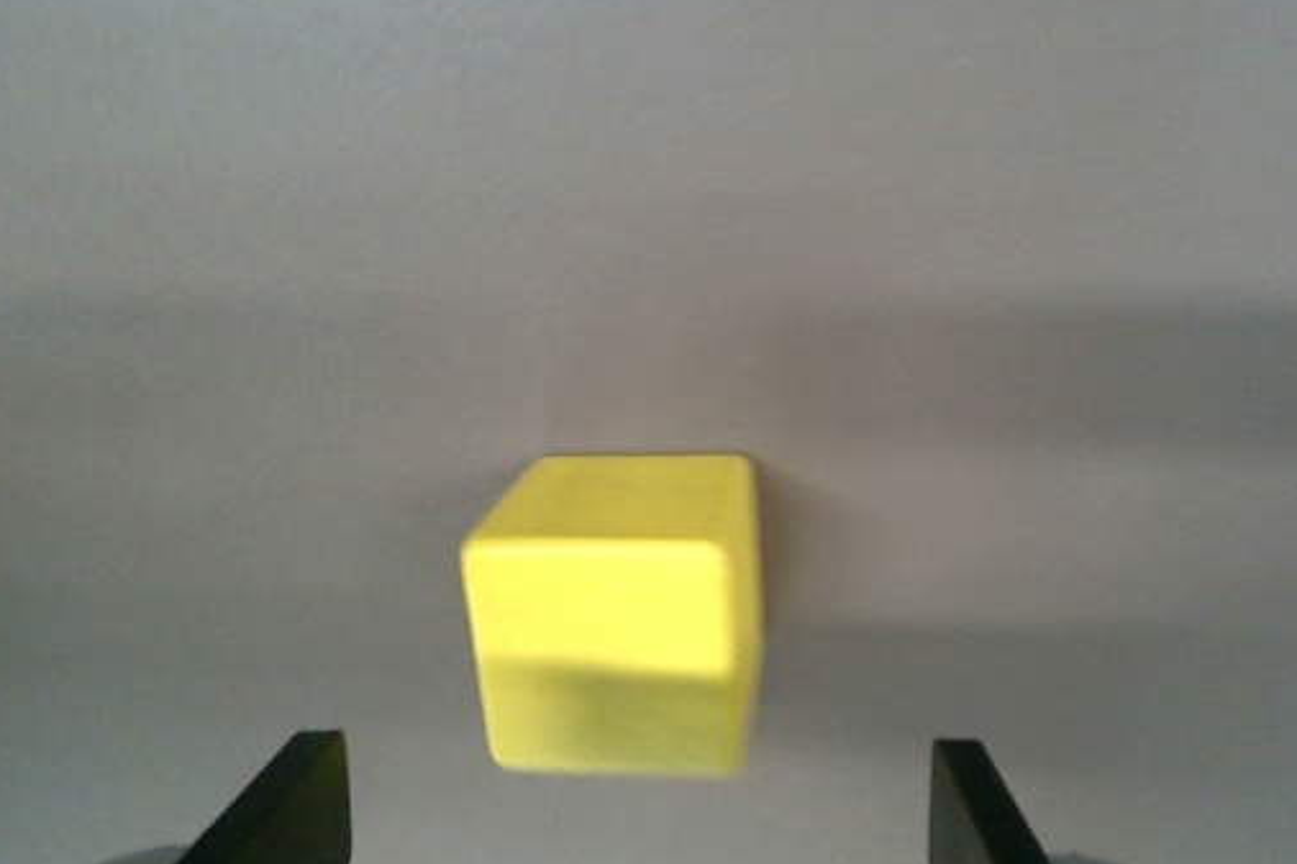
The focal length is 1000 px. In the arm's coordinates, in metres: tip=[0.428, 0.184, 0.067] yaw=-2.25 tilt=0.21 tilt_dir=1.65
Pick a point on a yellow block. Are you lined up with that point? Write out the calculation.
Yellow block: at (621, 616)
Going straight down, the gripper lands at: (661, 723)
Error right in the picture: about -0.006 m
Error up in the picture: about 0.021 m
Picture right, in the arm's axes = (cos(yaw), sin(yaw)) = (cos(-2.25), sin(-2.25)) = (-0.628, -0.778)
Picture up, in the arm's axes = (-sin(yaw), cos(yaw)) = (0.778, -0.628)
Move = error right * picture right + error up * picture up = -0.006 * (-0.628, -0.778) + 0.021 * (0.778, -0.628) = (0.020, -0.009) m
Target = tip + move = (0.428, 0.184) + (0.020, -0.009) = (0.448, 0.175) m
Distance to move = sqrt(0.020^2 + (-0.009)^2) = 0.022 m
Lined up (within 0.02 m)? 0.022 >= 0.02, so no
